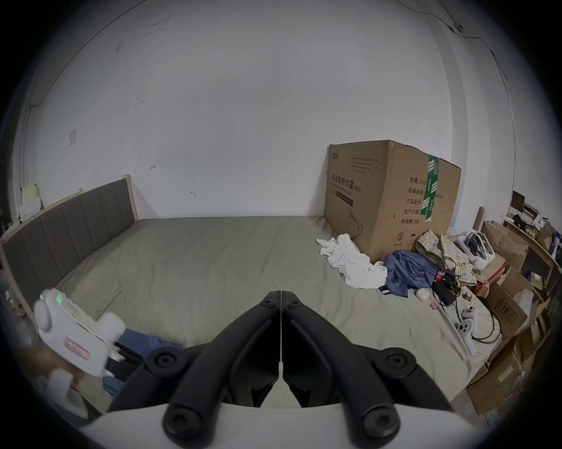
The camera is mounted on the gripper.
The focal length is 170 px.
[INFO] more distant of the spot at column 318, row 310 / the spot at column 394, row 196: The spot at column 394, row 196.
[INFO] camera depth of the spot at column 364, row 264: 0.551 m.
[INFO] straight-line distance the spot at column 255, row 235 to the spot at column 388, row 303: 0.676 m.
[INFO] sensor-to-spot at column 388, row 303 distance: 0.426 m.
